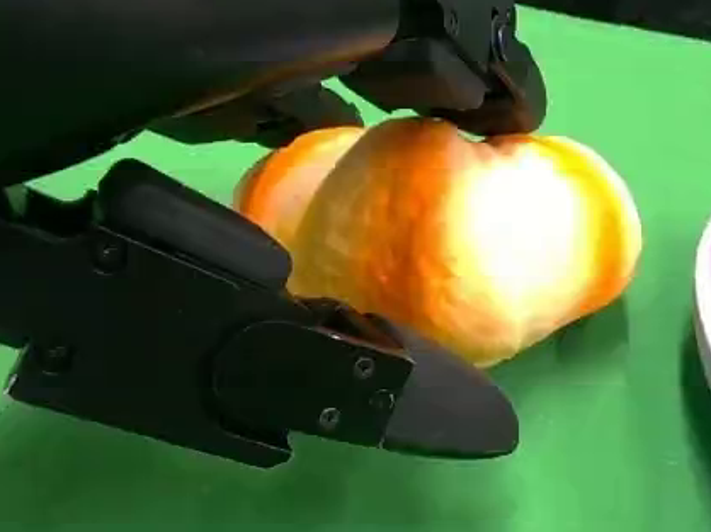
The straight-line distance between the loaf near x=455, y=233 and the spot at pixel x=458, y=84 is 28 mm.
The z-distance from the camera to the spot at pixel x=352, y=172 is 132 mm.
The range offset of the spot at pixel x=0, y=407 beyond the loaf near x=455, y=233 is 28 mm.
